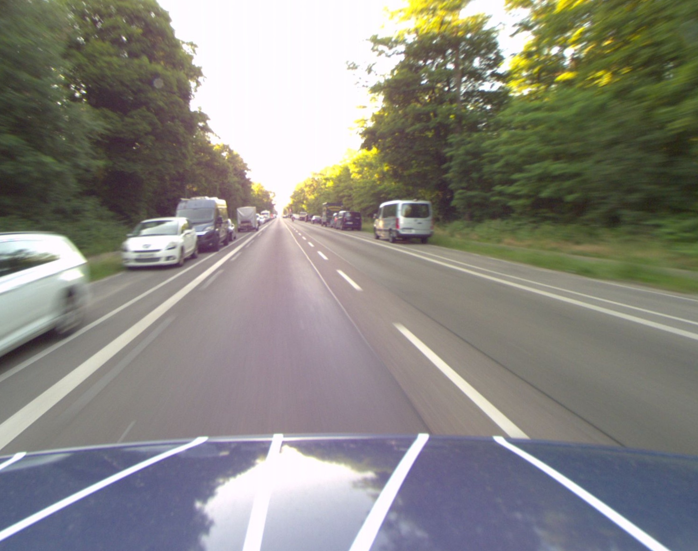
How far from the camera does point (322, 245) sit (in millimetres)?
22078

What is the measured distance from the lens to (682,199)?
16035mm

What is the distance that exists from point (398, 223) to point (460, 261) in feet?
23.1

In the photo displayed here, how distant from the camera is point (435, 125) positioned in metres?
30.6

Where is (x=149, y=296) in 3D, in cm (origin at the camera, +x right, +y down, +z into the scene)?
(-436, 48, 883)

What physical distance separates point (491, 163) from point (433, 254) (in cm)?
1431

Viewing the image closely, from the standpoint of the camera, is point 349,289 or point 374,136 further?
point 374,136

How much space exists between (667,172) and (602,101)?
512 cm

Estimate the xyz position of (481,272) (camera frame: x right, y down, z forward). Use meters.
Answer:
(3.70, -0.15, 13.43)

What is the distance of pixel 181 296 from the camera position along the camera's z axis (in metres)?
8.88

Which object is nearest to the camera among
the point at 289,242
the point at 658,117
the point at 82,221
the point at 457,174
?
the point at 658,117

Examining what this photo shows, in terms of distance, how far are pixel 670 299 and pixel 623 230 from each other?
910 centimetres

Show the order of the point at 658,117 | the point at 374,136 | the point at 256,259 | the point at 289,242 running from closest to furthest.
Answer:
the point at 256,259 < the point at 658,117 < the point at 289,242 < the point at 374,136

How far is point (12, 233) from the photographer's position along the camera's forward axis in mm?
14371

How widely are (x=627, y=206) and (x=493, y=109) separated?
17912mm

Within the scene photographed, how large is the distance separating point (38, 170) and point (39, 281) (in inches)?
500

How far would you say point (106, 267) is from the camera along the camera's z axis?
12.5 metres

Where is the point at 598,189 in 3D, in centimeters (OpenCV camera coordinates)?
(894, -329, 1726)

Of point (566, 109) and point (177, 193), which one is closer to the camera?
point (566, 109)

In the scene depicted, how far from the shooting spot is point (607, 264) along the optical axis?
16350 mm

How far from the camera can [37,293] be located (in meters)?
4.60

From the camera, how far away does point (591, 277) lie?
13.0 meters
